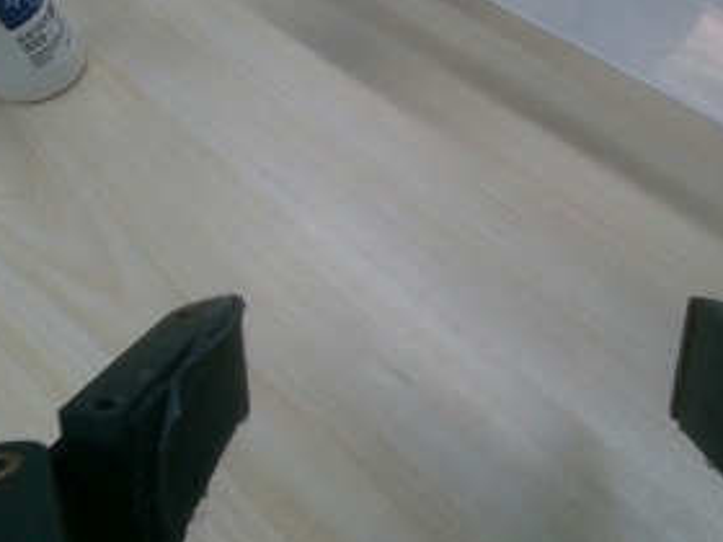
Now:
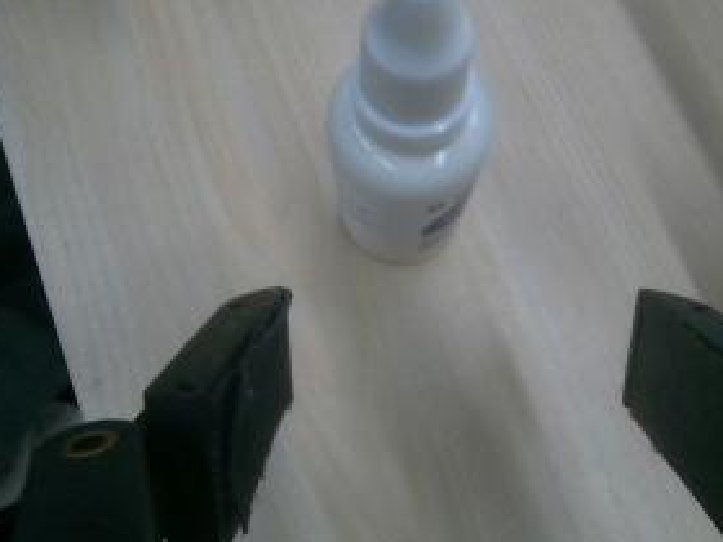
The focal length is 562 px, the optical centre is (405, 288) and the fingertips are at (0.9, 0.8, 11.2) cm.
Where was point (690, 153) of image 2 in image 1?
out of view
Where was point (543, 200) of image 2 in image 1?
[153, 30]
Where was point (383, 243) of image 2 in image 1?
[3, 75]
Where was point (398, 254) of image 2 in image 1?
[28, 84]
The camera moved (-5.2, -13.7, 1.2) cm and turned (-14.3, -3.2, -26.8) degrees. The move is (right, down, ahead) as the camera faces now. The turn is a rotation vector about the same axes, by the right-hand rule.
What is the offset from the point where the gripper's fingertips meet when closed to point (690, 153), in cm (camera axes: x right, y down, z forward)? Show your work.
Same point in image 1: out of view, so can't triangulate
Depth ≈ 15.8 cm
Right of the camera = (x - centre x) × depth / focal length = (690 - 405) × 15.8 / 562 = 8.0 cm
Down from the camera = (y - centre y) × depth / focal length = (153 - 288) × 15.8 / 562 = -3.8 cm
From the fingertips = (right, down, depth) - fingertips = (8.0, -3.8, 15.8) - (0.9, 0.8, 11.2) = (7.1, -4.6, 4.6) cm
Would the fingertips close on that exact spot? no
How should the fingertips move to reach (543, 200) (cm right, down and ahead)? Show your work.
Same point in image 1: (153, 30)
Lens distortion: small
Without the rotation = (153, 30) rotated by (14.3, 3.2, 26.8) degrees = (347, -256)
Disparity in y = -256 - 200 = -456 px
Pixels from centre = -256 - 288 = -544 px
Depth = (focal length × move down - pixels from centre × move ahead) / disparity = (562 × (-13.7) - (-544) × 1.2) / (-456) = (-7699.4 - (-652.8)) / (-456) = -7046.6 / (-456) = 15.5 cm
Right of the camera = (x - centre x) × depth / focal length = (543 - 405) × 15.5 / 562 = 3.8 cm
Down from the camera = (y - centre y) × depth / focal length = (200 - 288) × 15.5 / 562 = -2.4 cm
From the fingertips = (right, down, depth) - fingertips = (3.8, -2.4, 15.5) - (0.9, 0.8, 11.2) = (2.9, -3.2, 4.3) cm
Would the fingertips close on that exact spot? no
